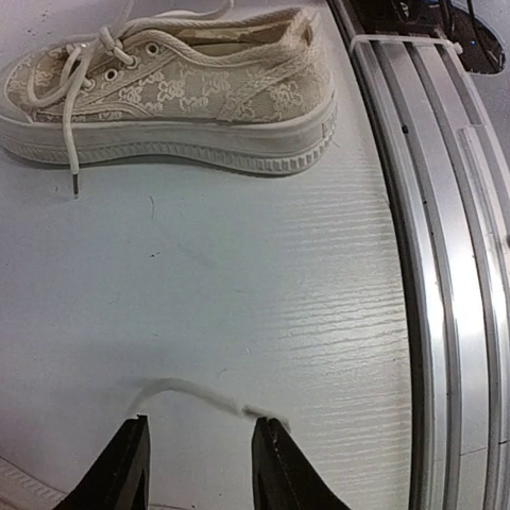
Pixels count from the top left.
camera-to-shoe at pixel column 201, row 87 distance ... 17.5 cm
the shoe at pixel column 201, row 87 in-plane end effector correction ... left by 0.3 cm, up by 8.7 cm
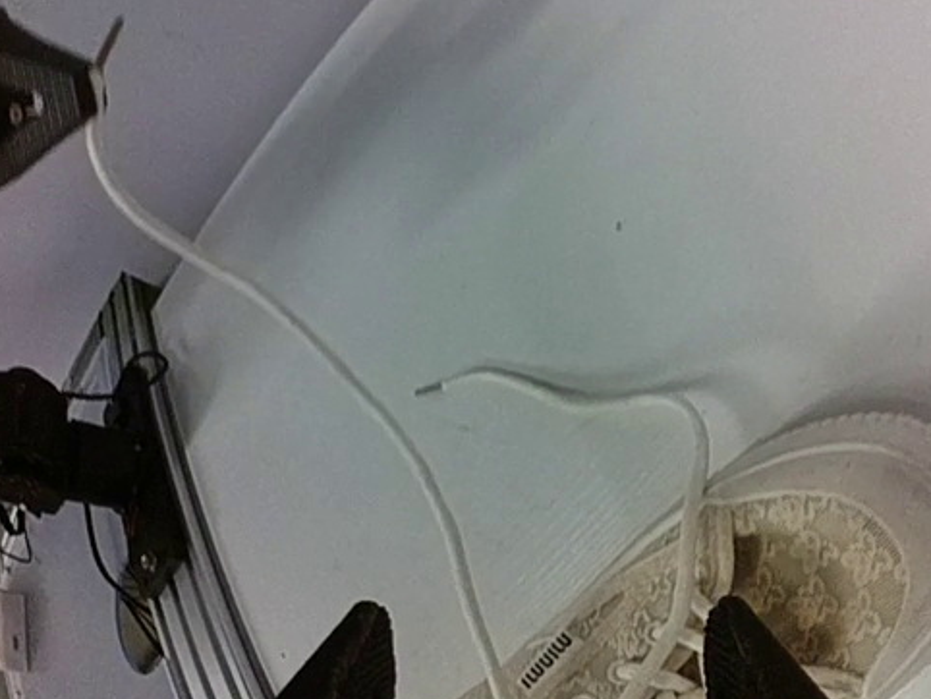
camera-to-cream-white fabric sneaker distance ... 16.5 cm
